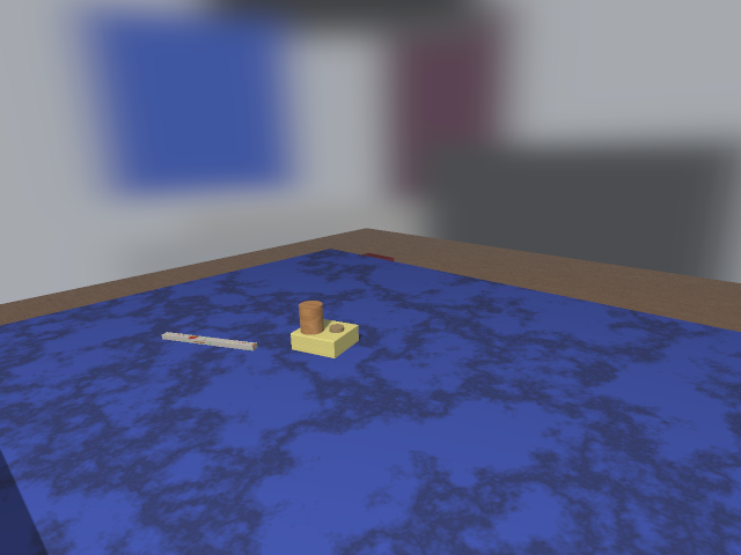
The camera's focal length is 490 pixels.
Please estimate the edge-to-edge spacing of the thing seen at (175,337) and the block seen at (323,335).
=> 0.062 meters
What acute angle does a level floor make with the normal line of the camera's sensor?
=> 16°
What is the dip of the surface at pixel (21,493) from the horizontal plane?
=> 0°
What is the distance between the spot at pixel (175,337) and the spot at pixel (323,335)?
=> 0.282 meters
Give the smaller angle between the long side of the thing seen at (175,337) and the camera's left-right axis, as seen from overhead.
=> 19°
